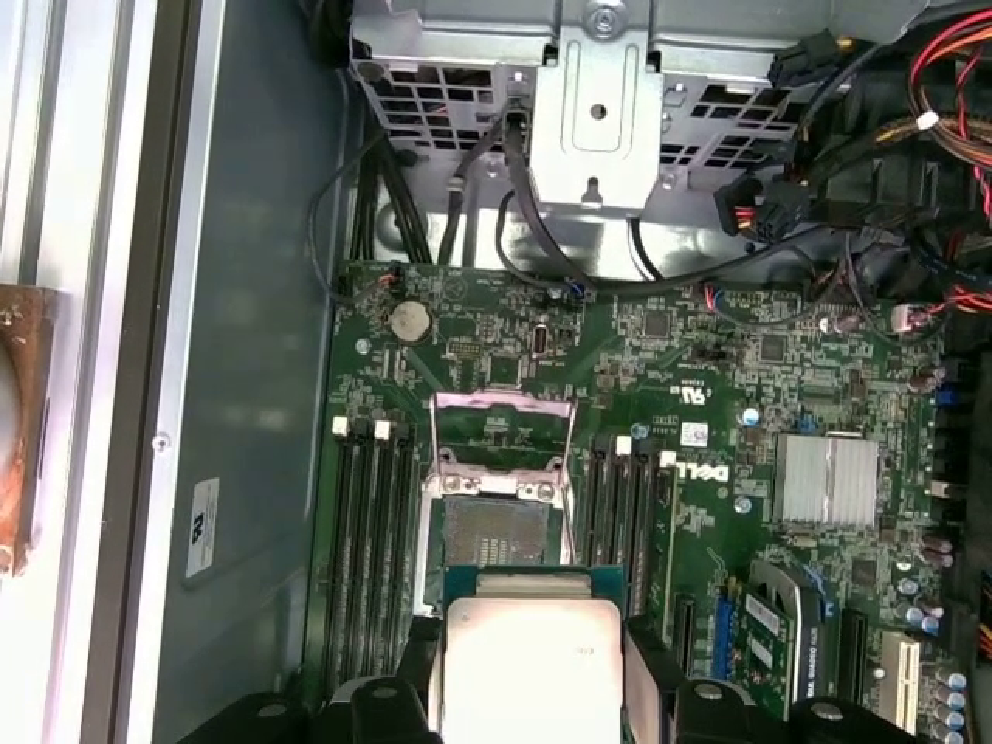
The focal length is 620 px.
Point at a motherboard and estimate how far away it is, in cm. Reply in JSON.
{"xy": [518, 425], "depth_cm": 30.7}
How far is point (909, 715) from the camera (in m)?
0.285
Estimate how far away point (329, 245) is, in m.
0.301
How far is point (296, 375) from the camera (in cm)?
27.4
